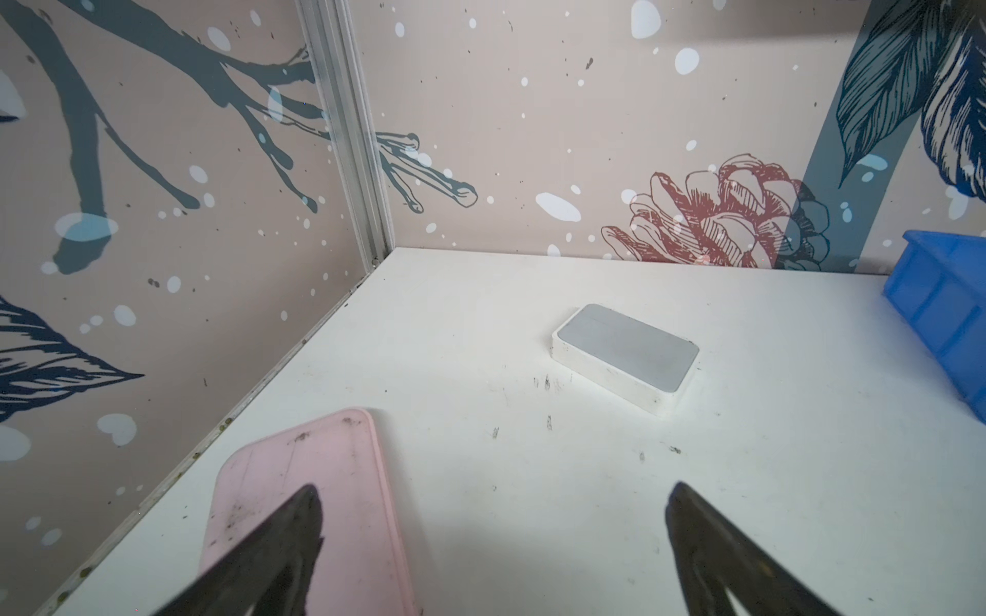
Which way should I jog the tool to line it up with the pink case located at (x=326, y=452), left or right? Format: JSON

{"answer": "left"}

